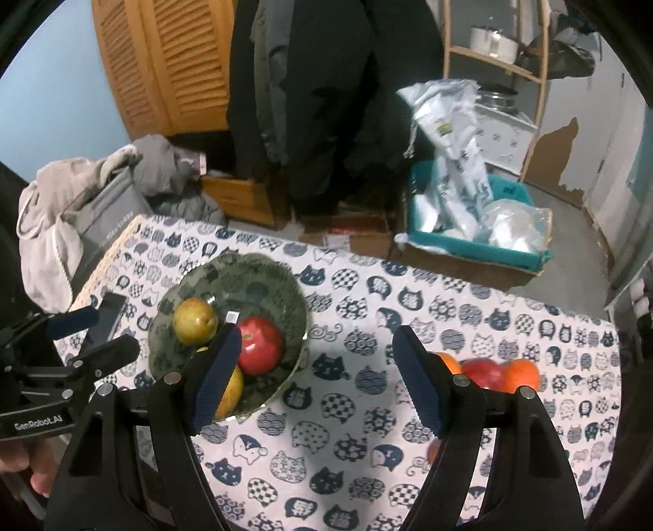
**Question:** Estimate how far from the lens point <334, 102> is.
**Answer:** 42.2 centimeters

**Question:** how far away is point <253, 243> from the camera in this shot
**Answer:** 42.7 centimeters

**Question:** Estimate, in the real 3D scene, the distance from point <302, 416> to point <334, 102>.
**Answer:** 52.2 centimeters

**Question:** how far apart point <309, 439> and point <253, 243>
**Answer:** 31.8 centimeters

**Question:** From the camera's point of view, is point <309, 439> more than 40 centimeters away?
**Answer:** no

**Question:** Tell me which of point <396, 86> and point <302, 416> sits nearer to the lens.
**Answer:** point <302, 416>

